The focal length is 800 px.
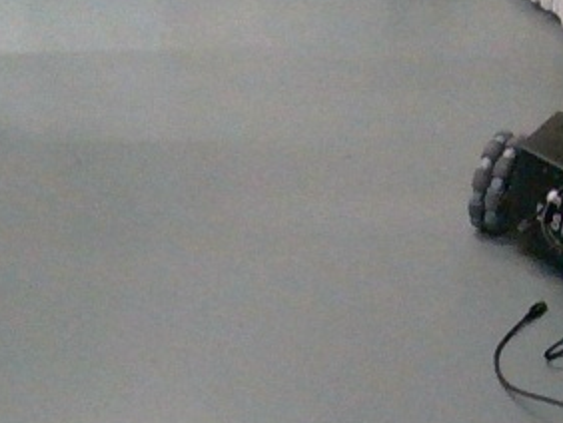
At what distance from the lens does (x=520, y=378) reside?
0.90 m

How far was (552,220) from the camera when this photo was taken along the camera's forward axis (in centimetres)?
104.0

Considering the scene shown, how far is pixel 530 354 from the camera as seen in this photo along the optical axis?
946 millimetres

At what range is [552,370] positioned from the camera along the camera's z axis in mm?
918

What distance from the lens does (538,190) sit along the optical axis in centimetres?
108.8

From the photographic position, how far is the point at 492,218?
115.3cm
